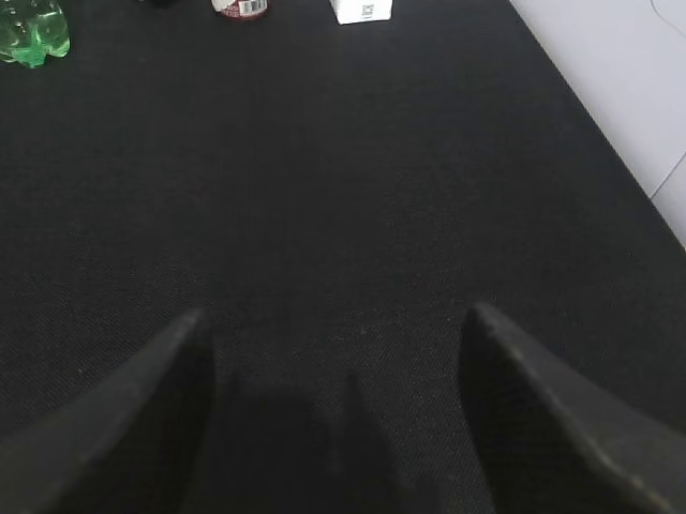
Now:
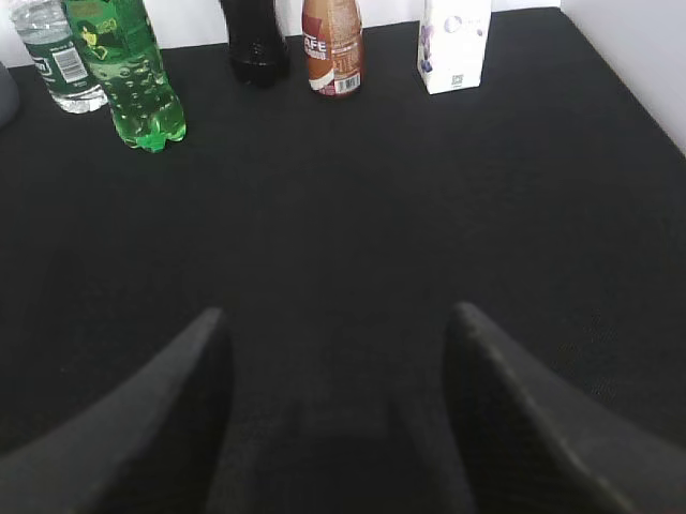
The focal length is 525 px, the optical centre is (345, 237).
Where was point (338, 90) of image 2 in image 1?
[242, 12]
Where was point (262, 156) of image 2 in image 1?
[157, 78]
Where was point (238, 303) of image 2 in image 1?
[127, 229]
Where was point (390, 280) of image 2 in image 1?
[292, 207]
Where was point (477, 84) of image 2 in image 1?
[388, 16]
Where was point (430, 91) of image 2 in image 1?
[340, 21]
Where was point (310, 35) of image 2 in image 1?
out of view
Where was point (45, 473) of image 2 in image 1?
on the gripper
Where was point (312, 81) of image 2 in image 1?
[214, 1]
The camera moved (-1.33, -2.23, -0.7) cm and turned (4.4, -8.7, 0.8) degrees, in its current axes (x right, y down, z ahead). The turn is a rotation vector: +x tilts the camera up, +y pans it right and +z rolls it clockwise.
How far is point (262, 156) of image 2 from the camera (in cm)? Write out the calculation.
In image 1: (157, 78)
Lens distortion: small
With the camera's turn undone = (157, 78) rotated by (-4.4, 8.7, -0.8) degrees = (244, 129)
Disparity in y = 129 − 156 = -27 px
Pixels from centre = 129 − 237 = -108 px
Depth = (focal length × move down − pixels from centre × move ahead) / disparity = (525 × (-2.23) − (-108) × (-0.7)) / (-27) = (-1170.75 − 75.6) / (-27) = -1246.35 / (-27) = 46.2 cm
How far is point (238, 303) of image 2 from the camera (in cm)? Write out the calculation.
In image 1: (127, 229)
Lens distortion: small
With the camera's turn undone = (127, 229) rotated by (-4.4, 8.7, -0.8) degrees = (215, 271)
Disparity in y = 271 − 303 = -32 px
Pixels from centre = 271 − 237 = 34 px
Depth = (focal length × move down − pixels from centre × move ahead) / disparity = (525 × (-2.23) − 34 × (-0.7)) / (-32) = (-1170.75 − (-23.8)) / (-32) = -1146.95 / (-32) = 35.8 cm
